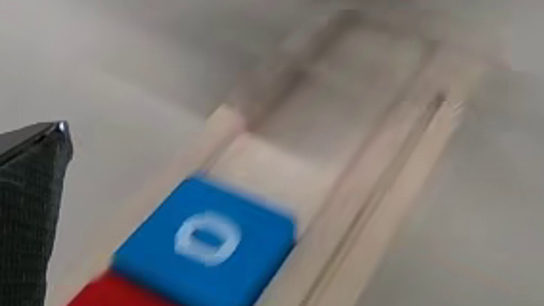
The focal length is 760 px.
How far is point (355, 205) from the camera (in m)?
0.188
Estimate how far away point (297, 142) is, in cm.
20.7
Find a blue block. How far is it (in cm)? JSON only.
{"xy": [213, 245], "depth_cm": 16.9}
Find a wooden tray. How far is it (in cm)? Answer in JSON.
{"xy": [336, 131], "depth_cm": 21.0}
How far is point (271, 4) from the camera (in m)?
0.266
